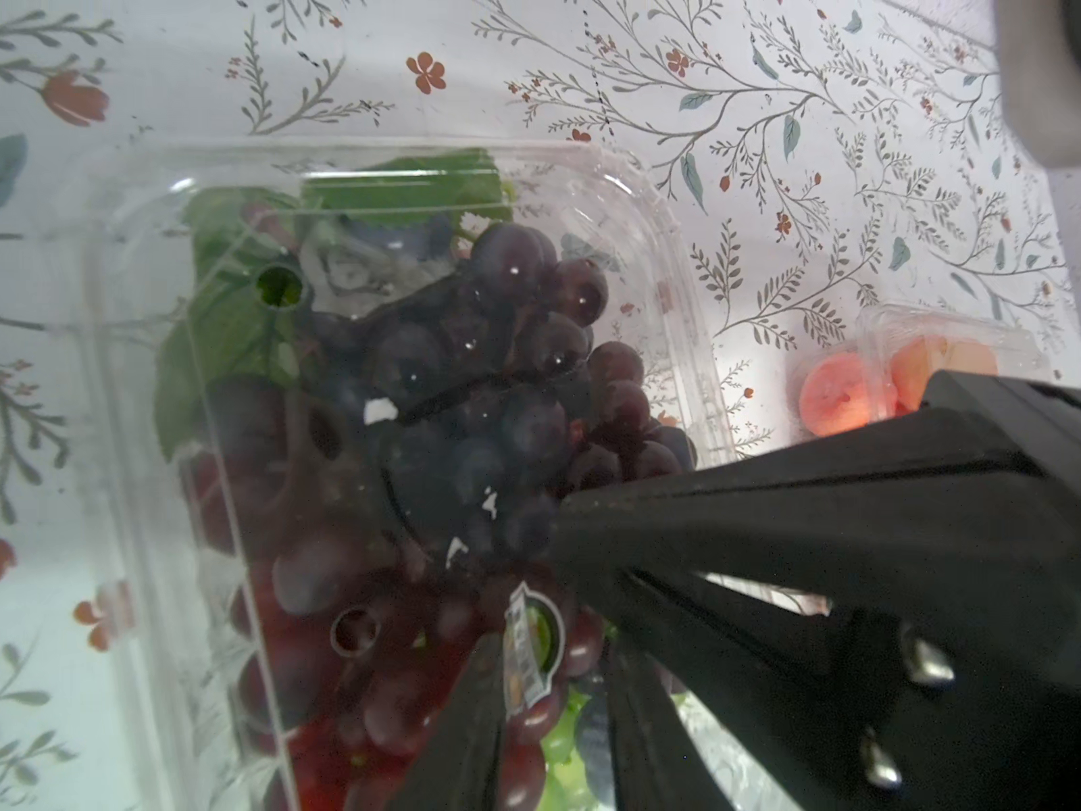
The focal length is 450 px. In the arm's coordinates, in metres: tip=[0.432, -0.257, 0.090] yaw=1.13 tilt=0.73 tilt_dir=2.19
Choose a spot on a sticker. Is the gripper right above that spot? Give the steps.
Sticker: at (530, 653)
Where the gripper would land: (564, 653)
Offset right in the picture ≈ -0.009 m
Offset up in the picture ≈ 0.002 m
Picture right, in the arm's axes = (cos(yaw), sin(yaw)) = (cos(1.13), sin(1.13)) = (0.427, 0.904)
Picture up, in the arm's axes = (-sin(yaw), cos(yaw)) = (-0.904, 0.427)
Move = offset right × picture right + offset up × picture up = -0.009 × (0.427, 0.904) + 0.002 × (-0.904, 0.427) = (-0.006, -0.007) m
New position = tip + move = (0.432, -0.257) + (-0.006, -0.007) = (0.426, -0.264) m
Length of the move = √((-0.006)² + (-0.007)²) = 0.009 m
Lined up (within 0.02 m)? 0.009 < 0.02, so yes
